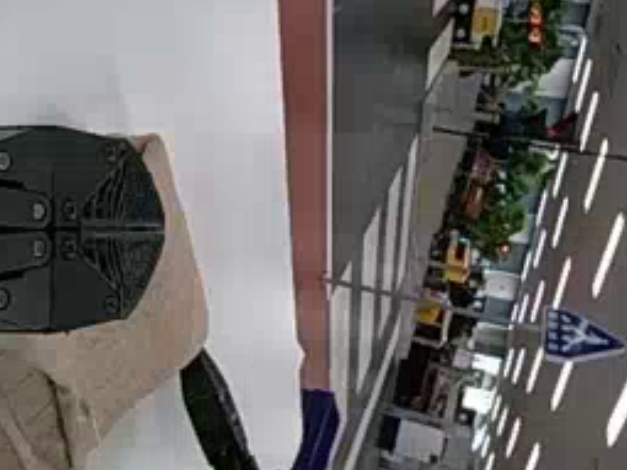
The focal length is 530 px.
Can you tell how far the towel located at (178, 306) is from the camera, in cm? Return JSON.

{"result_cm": 38.0}

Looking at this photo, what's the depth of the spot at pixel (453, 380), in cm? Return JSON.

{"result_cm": 897.6}

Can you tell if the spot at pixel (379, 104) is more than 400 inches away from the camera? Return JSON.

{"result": false}

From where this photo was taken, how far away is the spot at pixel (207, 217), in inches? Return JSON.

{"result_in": 19.8}

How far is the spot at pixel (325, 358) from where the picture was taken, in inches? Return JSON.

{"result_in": 165.5}

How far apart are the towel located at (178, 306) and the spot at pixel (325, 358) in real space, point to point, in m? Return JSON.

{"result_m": 3.936}

